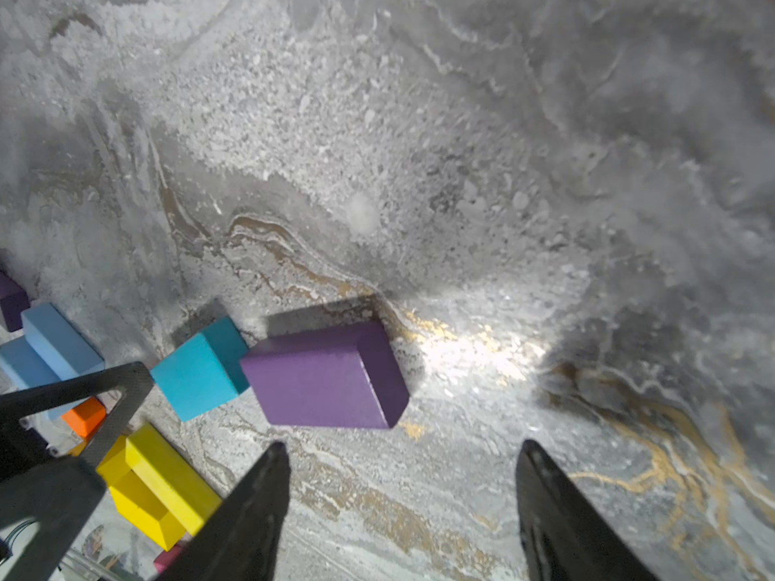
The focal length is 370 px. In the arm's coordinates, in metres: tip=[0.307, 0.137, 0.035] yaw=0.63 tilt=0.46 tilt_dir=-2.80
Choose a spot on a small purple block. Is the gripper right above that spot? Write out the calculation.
Small purple block: pixel (324, 377)
Spot straight below the gripper: (450, 389)
Offset right in the picture ~ -0.039 m
Offset up in the picture ~ 0.001 m
Picture right, in the arm's axes = (cos(yaw), sin(yaw)) = (cos(0.63), sin(0.63)) = (0.808, 0.589)
Picture up, in the arm's axes = (-sin(yaw), cos(yaw)) = (-0.589, 0.808)
Move = offset right * picture right + offset up * picture up = -0.039 * (0.808, 0.589) + 0.001 * (-0.589, 0.808) = (-0.032, -0.022) m
New position = tip + move = (0.307, 0.137) + (-0.032, -0.022) = (0.275, 0.115) m
Length of the move = sqrt((-0.032)**2 + (-0.022)**2) = 0.039 m
Lined up (within 0.02 m)? 0.039 >= 0.02, so no
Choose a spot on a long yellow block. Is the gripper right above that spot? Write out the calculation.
Long yellow block: pixel (181, 488)
Spot straight below the gripper: (450, 389)
Offset right in the picture ~ -0.165 m
Offset up in the picture ~ -0.122 m
Picture right, in the arm's axes = (cos(yaw), sin(yaw)) = (cos(0.63), sin(0.63)) = (0.808, 0.589)
Picture up, in the arm's axes = (-sin(yaw), cos(yaw)) = (-0.589, 0.808)
Move = offset right * picture right + offset up * picture up = -0.165 * (0.808, 0.589) + (-0.122) * (-0.589, 0.808) = (-0.061, -0.196) m
New position = tip + move = (0.307, 0.137) + (-0.061, -0.196) = (0.246, -0.059) m
Length of the move = sqrt((-0.061)**2 + (-0.196)**2) = 0.205 m
Lined up (within 0.02 m)? 0.205 >= 0.02, so no
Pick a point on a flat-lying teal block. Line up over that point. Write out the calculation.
Flat-lying teal block: pixel (199, 377)
Spot straight below the gripper: (450, 389)
Offset right in the picture ~ -0.108 m
Offset up in the picture ~ -0.023 m (measured parallel to the ground, though from here the point appears above the landing spot)
Picture right, in the arm's axes = (cos(yaw), sin(yaw)) = (cos(0.63), sin(0.63)) = (0.808, 0.589)
Picture up, in the arm's axes = (-sin(yaw), cos(yaw)) = (-0.589, 0.808)
Move = offset right * picture right + offset up * picture up = -0.108 * (0.808, 0.589) + (-0.023) * (-0.589, 0.808) = (-0.074, -0.082) m
New position = tip + move = (0.307, 0.137) + (-0.074, -0.082) = (0.233, 0.055) m
Length of the move = sqrt((-0.074)**2 + (-0.082)**2) = 0.110 m
Already lined up (within 0.02 m)? 0.110 >= 0.02, so no
